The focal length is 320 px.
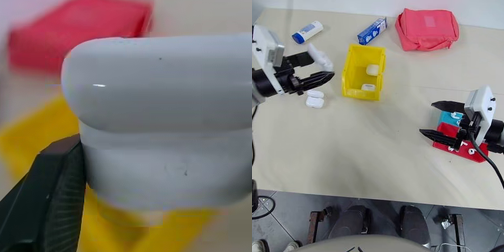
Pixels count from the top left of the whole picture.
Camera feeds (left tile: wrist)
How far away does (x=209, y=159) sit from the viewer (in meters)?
0.083

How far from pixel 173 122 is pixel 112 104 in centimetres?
1.5

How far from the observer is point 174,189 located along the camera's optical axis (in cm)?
8.6

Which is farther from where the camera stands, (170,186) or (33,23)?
(33,23)

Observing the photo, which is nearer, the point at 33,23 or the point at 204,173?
the point at 204,173

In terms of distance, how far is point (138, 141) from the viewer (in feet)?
0.274

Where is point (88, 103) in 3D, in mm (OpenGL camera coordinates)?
(-9, 5, -78)

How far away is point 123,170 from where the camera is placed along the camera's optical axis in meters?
0.087

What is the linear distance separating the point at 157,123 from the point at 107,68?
0.69 inches

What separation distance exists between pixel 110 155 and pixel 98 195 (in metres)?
0.015

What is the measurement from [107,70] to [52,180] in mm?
28

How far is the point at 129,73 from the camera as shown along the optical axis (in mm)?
75

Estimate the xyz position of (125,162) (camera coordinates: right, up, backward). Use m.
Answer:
(0.000, -0.010, -0.086)

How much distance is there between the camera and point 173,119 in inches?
3.00

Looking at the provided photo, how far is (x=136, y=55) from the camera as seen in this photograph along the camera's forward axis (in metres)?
0.076

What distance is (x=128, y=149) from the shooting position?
0.085m

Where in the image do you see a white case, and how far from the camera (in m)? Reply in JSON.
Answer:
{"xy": [178, 119], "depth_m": 0.076}
